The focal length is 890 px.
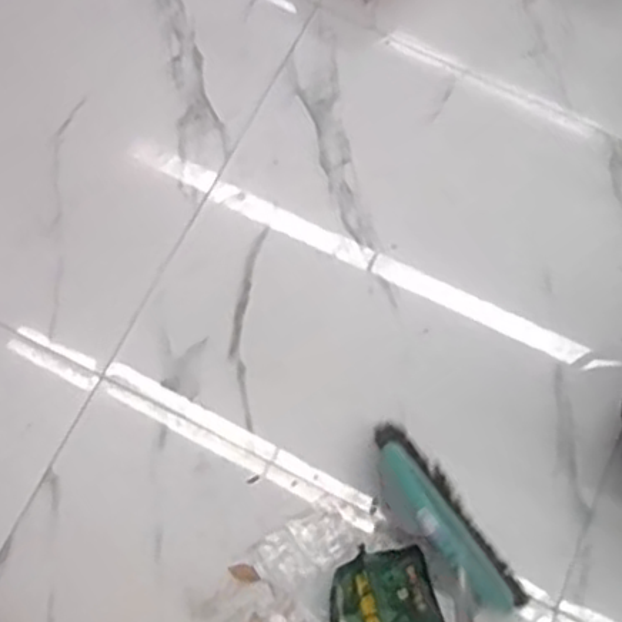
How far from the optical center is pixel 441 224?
1.489 meters

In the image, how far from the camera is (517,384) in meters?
1.428

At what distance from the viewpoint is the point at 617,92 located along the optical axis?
154.9 cm

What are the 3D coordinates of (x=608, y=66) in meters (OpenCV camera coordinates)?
(0.532, -0.438, 1.565)

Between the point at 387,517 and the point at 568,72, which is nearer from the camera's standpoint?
the point at 387,517

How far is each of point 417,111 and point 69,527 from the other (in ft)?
2.919

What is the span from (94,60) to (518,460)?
100.1cm

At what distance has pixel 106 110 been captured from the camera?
5.072 feet

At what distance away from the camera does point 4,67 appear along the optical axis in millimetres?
1557

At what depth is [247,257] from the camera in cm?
147.3

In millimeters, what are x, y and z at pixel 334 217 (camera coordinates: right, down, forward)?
(40, -159, 1492)

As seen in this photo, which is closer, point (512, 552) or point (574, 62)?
point (512, 552)

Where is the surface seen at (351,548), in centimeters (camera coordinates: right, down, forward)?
(6.0, 35.2, 134.7)

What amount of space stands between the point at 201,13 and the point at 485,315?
2.449ft

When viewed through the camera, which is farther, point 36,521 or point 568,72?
point 568,72

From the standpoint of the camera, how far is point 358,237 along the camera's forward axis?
1.484 m

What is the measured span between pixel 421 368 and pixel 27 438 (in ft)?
2.047

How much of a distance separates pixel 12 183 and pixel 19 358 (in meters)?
0.309

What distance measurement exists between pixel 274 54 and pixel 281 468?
2.387ft

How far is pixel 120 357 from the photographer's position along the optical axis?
1418mm

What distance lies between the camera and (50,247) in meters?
1.466
